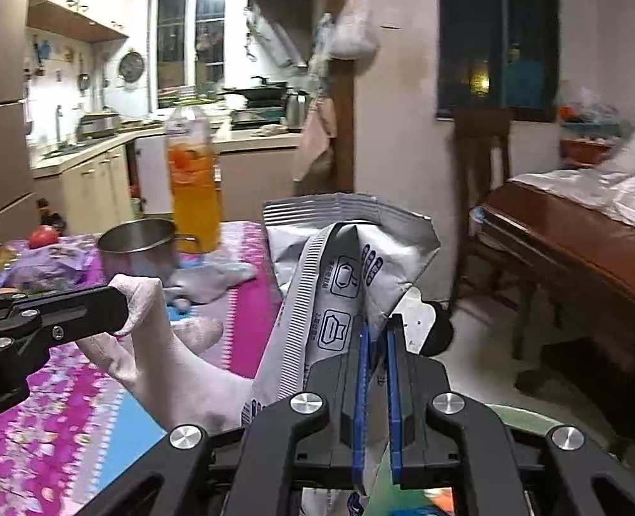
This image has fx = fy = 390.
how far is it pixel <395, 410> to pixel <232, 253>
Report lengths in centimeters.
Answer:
65.6
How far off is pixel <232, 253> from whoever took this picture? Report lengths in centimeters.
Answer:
71.2
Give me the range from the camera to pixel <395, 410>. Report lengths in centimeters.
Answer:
8.1
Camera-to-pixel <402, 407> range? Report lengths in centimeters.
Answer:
8.1
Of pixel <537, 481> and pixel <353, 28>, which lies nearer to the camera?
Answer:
pixel <537, 481>
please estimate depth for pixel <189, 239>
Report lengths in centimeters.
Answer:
69.1
